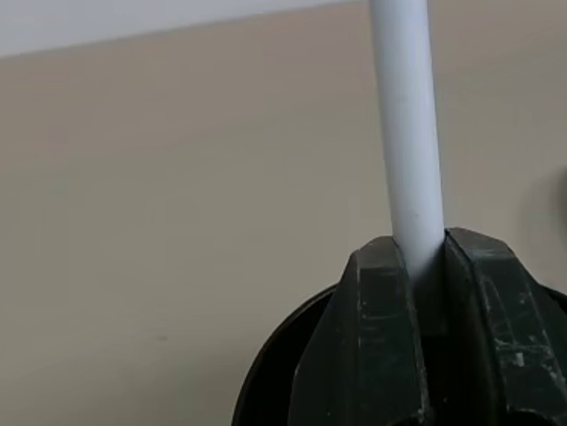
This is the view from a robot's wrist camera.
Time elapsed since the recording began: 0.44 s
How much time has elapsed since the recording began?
0.44 s

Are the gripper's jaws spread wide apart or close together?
Close together.

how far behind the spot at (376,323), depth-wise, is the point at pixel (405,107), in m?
approx. 0.024 meters

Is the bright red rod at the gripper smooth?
The rod is smooth, but white rather than red.

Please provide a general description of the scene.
A smooth white rod extends from between two dark, scuffed gripper jaws, with a rounded black shape around their base. Behind them is a plain beige surface with a paler area along the top left. A dark, blurred shape is partly visible at the right edge.

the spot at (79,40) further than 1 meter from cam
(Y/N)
N

